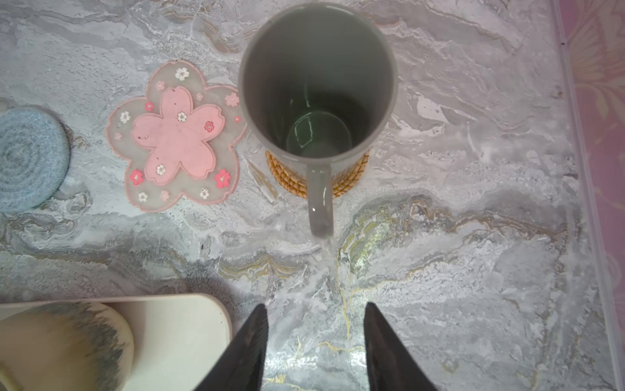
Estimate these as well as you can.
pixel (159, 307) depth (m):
0.21
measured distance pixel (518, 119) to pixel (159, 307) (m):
0.40
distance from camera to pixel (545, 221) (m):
0.22
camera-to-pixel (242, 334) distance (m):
0.07
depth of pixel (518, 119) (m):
0.23
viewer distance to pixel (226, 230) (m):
0.22
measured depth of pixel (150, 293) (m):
0.22
